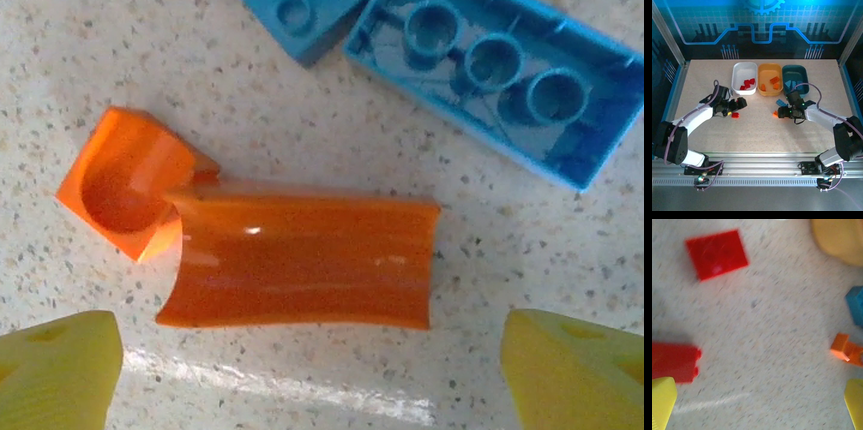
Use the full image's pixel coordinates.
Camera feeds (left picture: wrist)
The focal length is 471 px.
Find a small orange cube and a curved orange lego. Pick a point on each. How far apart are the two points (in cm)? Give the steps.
Small orange cube: at (129, 181), depth ≈ 13.4 cm
Curved orange lego: at (295, 257), depth ≈ 11.7 cm
Offset in the image plane ≈ 5.1 cm
Depth offset = 13.4 - 11.7 = 1.7 cm
Total distance = √(offset in the image plane² + depth offset²) = √(5.1² + 1.7²) = 5.4 cm
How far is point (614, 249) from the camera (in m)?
0.12
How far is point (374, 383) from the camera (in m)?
0.14
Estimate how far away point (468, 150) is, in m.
0.13
